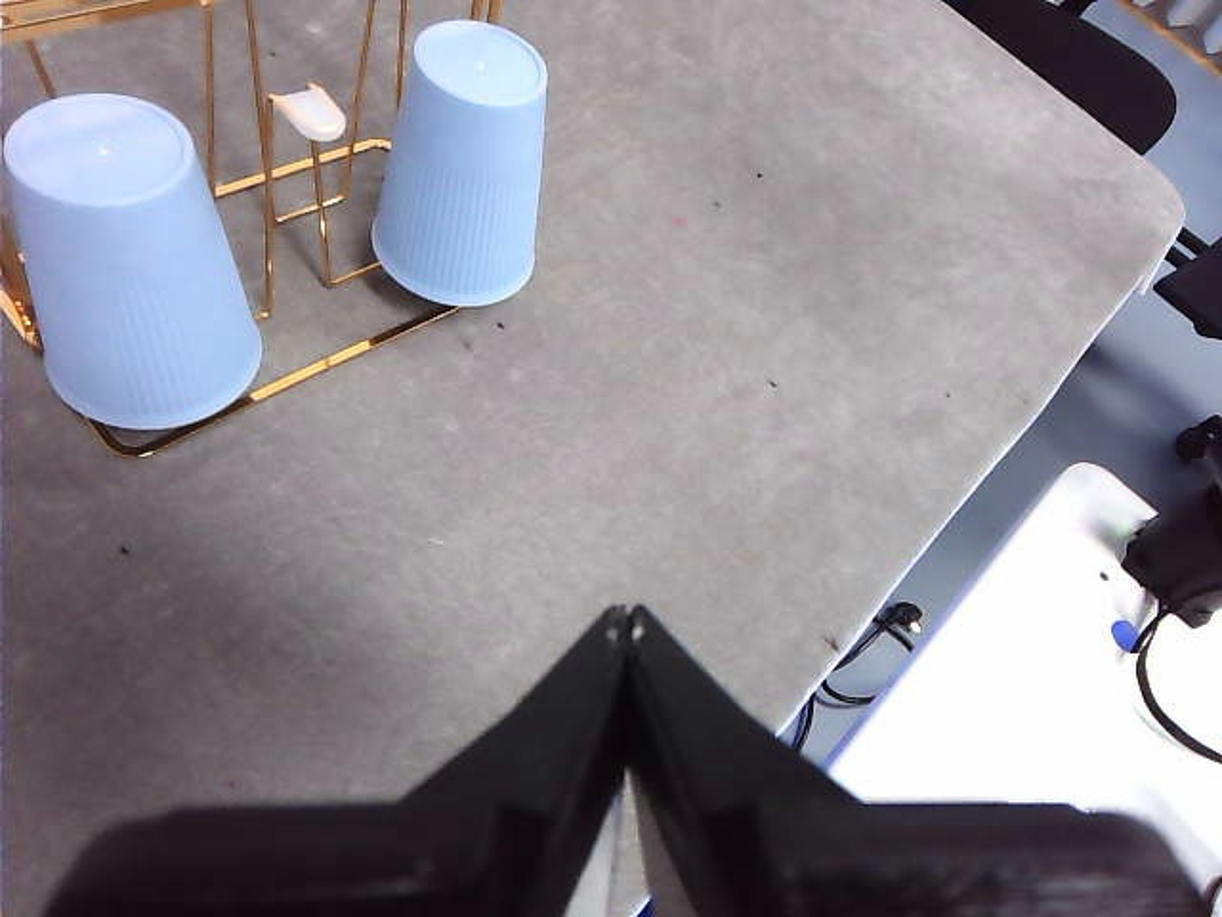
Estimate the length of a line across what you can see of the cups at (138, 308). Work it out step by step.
Real span: about 12.8 cm
Opposite edges: (67, 95), (178, 427)
Span in the image = sqrt((178 - 67)^2 + (427 - 95)^2) = 350 px
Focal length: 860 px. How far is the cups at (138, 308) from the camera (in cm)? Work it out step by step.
Depth = focal length * real span / span in the image = 860 * 12.8 / 350 = 31.5 cm
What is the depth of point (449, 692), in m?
0.378
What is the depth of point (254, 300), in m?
0.454
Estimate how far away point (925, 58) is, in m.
0.770
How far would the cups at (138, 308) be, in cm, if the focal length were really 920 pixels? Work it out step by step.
Depth = focal length * real span / span in the image = 920 * 12.8 / 350 = 33.6 cm
